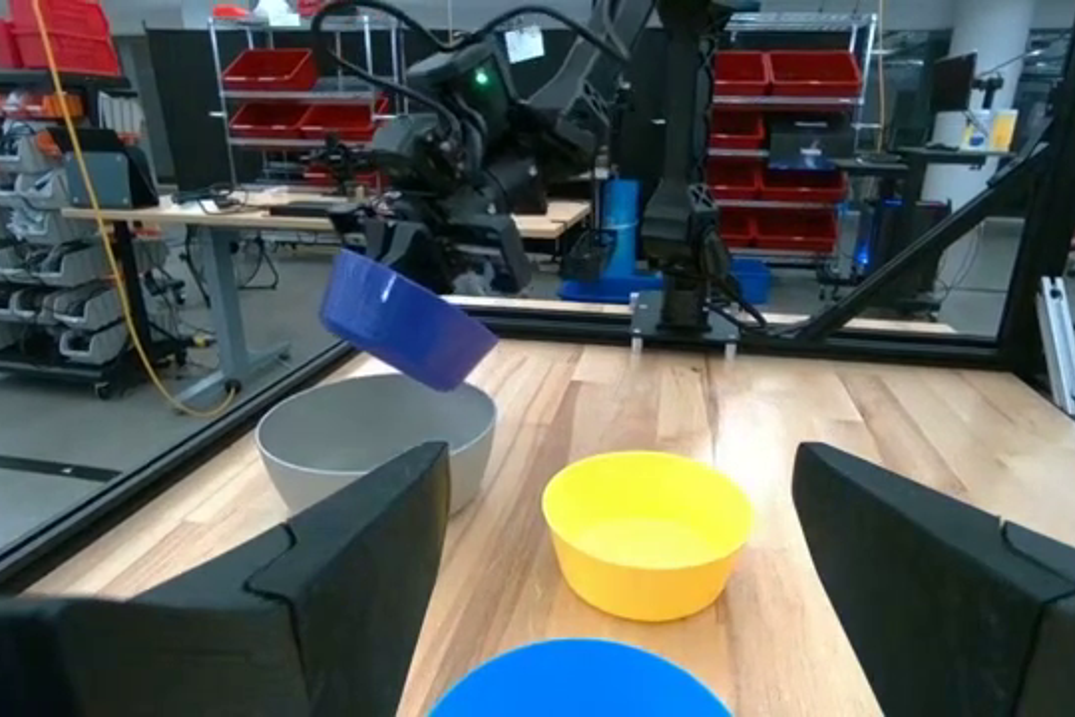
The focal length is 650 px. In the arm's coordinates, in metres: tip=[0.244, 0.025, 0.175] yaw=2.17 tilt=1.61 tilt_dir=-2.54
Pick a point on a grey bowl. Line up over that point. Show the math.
Grey bowl: at (367, 443)
Where the gripper would land: below the picture
Gap right in the picture ≈ -0.161 m
Gap up in the picture ≈ 0.347 m
Picture right, in the arm's axes = (cos(yaw), sin(yaw)) = (cos(2.17), sin(2.17)) = (-0.564, 0.826)
Picture up, in the arm's axes = (-sin(yaw), cos(yaw)) = (-0.826, -0.564)
Move = gap right · picture right + gap up · picture up = -0.161 · (-0.564, 0.826) + 0.347 · (-0.826, -0.564) = (-0.196, -0.329) m
Target = tip + move = (0.244, 0.025) + (-0.196, -0.329) = (0.048, -0.304) m
Length of the move = √((-0.196)² + (-0.329)²) = 0.383 m
Lined up before the move (within 0.02 m)? 0.383 ≥ 0.02, so no
